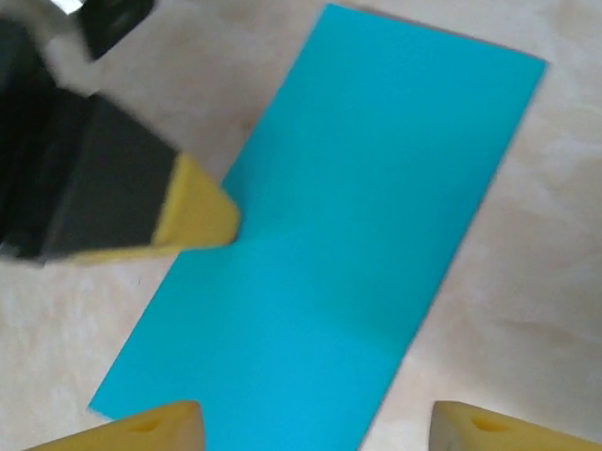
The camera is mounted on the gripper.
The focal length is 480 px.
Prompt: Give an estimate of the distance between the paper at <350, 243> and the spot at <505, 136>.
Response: Looks like 7.1 centimeters.

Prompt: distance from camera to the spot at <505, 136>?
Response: Close to 17.7 centimeters.

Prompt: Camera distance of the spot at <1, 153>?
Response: Estimated at 14.8 centimeters.

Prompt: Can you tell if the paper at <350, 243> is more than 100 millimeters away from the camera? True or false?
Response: True.

